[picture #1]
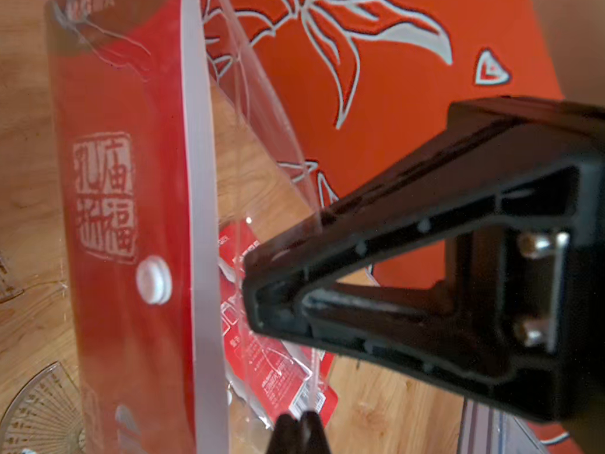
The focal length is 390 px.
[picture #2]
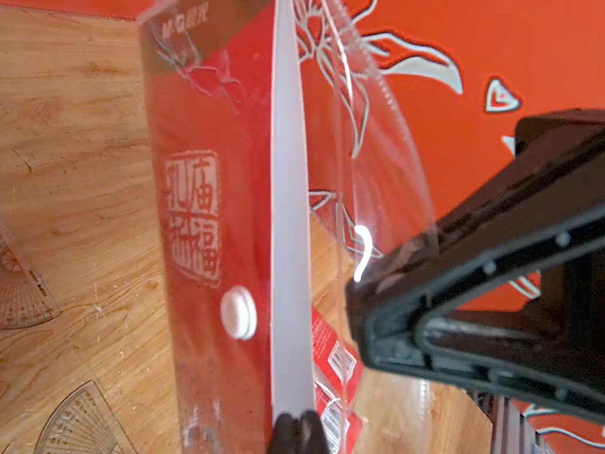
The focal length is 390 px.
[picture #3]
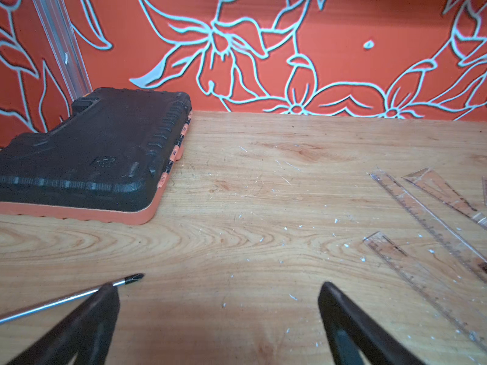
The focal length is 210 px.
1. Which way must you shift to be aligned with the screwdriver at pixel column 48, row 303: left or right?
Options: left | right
left
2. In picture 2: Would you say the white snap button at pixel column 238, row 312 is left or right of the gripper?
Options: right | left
left
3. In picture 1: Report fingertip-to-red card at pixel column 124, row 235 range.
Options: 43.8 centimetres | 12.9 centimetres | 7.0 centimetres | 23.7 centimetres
7.0 centimetres
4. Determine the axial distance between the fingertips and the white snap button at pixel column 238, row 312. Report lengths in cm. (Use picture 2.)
2.0 centimetres.
